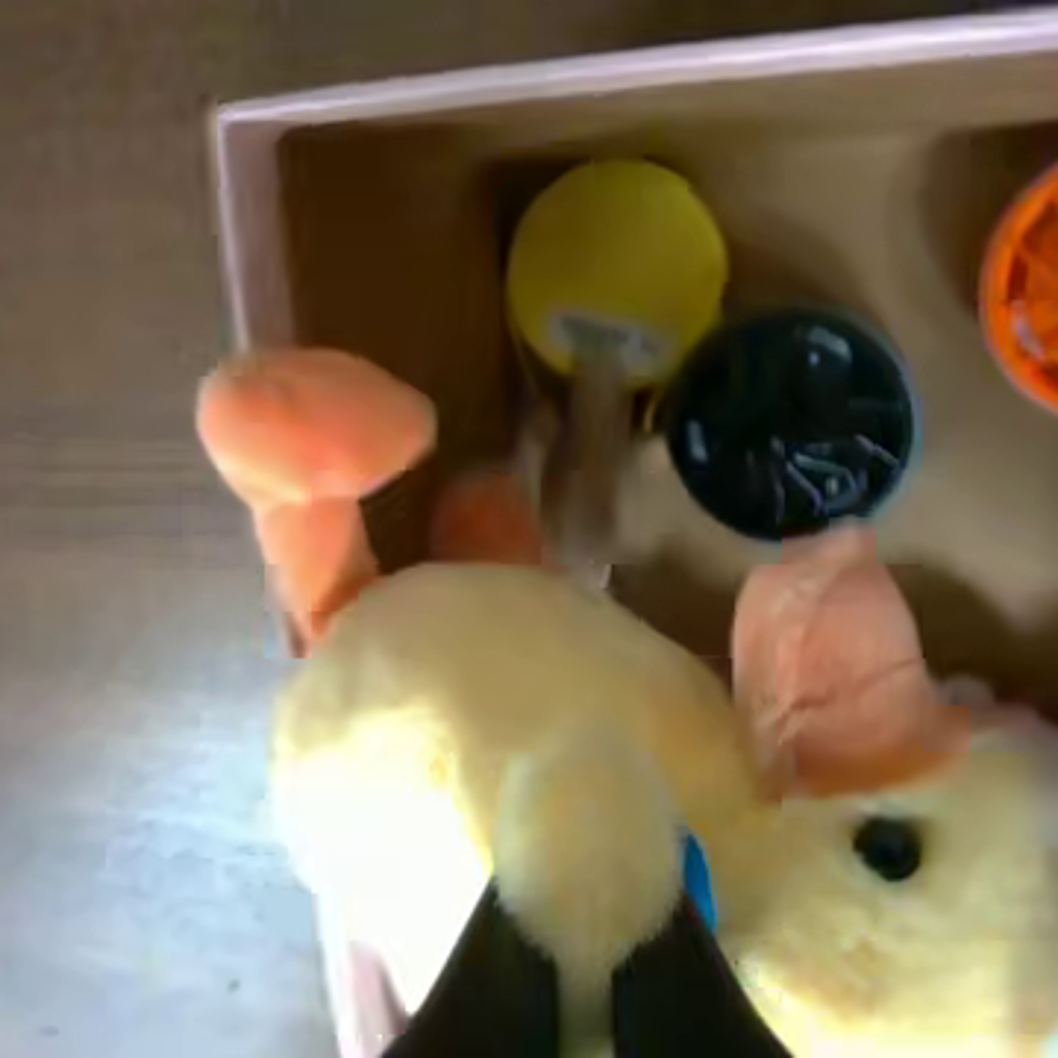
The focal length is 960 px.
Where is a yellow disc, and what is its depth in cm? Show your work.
Position in the image: (615, 254)
Opposite edges: (514, 250), (722, 290)
Size in pixels = √((722 - 514)² + (290 - 250)²) = 212 px
Real size ≈ 4.8 cm
Distance from the camera = focal length · real size / size in pixels = 960 · 4.8 / 212 = 21.7 cm
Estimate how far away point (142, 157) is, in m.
0.26
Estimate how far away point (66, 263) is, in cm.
27.6
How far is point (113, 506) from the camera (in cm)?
29.6
